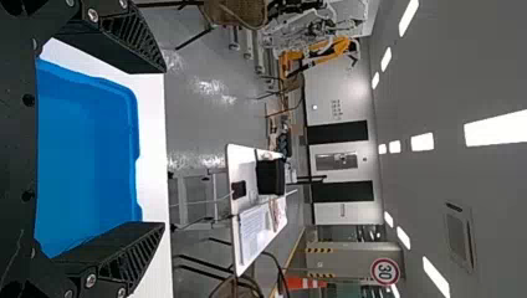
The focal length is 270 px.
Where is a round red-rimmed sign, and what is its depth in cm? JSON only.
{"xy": [384, 270], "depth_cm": 442.3}
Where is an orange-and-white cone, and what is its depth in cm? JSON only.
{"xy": [297, 282], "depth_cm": 447.7}
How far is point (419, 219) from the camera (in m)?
5.276
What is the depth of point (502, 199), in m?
2.581
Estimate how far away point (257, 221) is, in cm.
149.2
